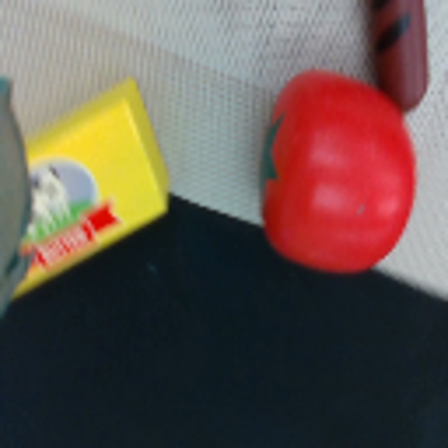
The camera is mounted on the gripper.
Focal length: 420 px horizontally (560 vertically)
In the image, which direction should the brown sausage be nudged to increase its distance from the yellow block at x=89, y=183, left or right?
right
If a tape measure were stretched from the brown sausage to the yellow block at x=89, y=183, which way would it unroll in the image, left or right?
left
If fog creeps into the image from the bottom edge, which of the brown sausage or the yellow block at x=89, y=183 is swallowed first?
the yellow block
